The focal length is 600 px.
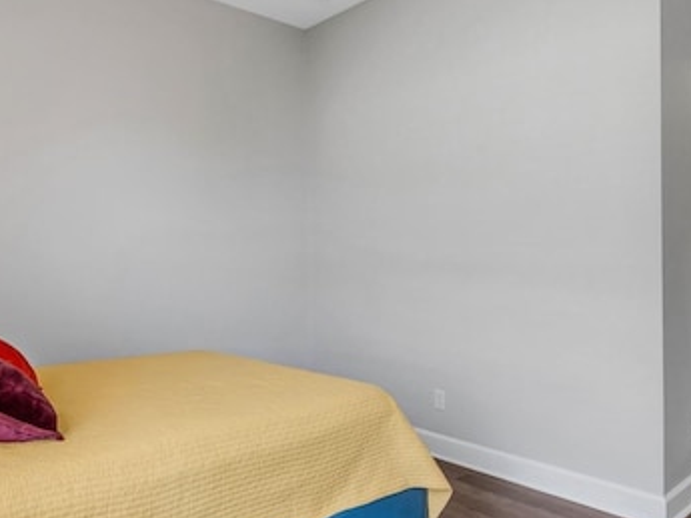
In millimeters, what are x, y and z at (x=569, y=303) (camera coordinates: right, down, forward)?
(1065, 211, 2879)

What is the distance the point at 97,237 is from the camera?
3302mm

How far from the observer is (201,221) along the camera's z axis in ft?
12.4

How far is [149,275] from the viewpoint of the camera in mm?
3529

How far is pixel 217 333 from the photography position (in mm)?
3862

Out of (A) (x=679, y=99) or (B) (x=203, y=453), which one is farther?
(A) (x=679, y=99)

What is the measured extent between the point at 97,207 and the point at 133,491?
2192 millimetres

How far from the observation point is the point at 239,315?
398cm

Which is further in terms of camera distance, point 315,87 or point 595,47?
point 315,87

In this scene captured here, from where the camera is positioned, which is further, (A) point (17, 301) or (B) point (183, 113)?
(B) point (183, 113)

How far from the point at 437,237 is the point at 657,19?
1.49 meters

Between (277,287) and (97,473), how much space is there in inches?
109

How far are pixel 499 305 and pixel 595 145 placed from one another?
3.02 feet

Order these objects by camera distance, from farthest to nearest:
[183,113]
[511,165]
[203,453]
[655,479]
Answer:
[183,113] → [511,165] → [655,479] → [203,453]

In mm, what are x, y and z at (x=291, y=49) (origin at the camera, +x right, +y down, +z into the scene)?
(-393, -1508, 4305)

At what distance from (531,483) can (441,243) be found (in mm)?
1343

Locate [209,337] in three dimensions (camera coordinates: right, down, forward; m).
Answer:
(-0.88, 0.50, 3.82)

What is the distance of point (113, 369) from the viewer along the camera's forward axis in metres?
2.72

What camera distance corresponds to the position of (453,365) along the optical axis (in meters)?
3.39

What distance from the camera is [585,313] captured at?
2822mm

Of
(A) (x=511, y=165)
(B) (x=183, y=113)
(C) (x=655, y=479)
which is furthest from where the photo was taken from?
(B) (x=183, y=113)

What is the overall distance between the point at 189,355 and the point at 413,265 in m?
1.40

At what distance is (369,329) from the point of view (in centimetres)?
389
